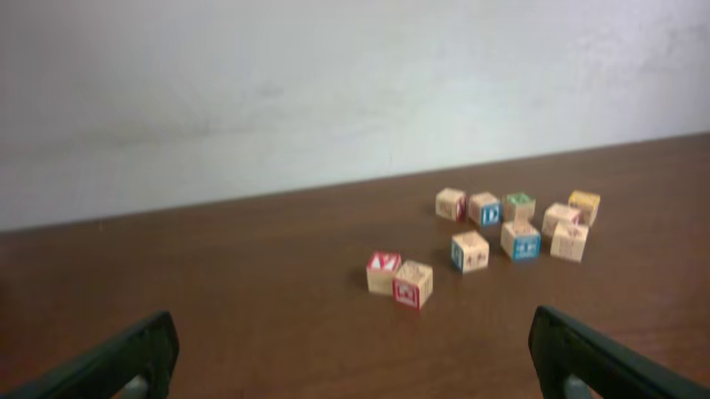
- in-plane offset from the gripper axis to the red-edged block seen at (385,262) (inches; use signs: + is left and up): -1.2, -5.9
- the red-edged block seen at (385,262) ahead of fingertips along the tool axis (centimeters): 23.9
